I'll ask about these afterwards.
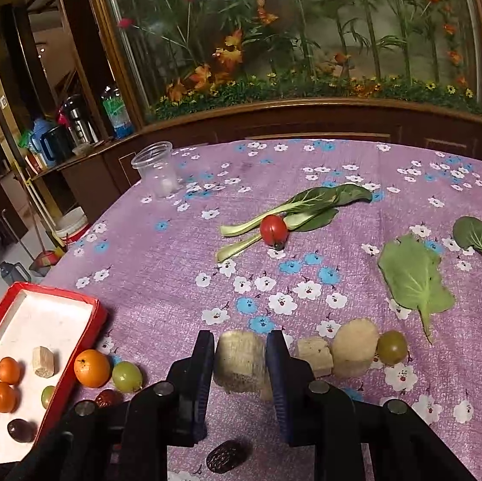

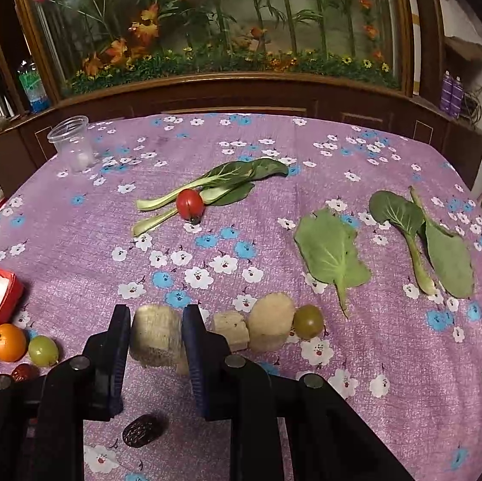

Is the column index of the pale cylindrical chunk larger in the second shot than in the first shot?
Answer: no
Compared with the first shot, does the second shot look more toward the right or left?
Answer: right
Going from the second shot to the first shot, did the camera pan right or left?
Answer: left
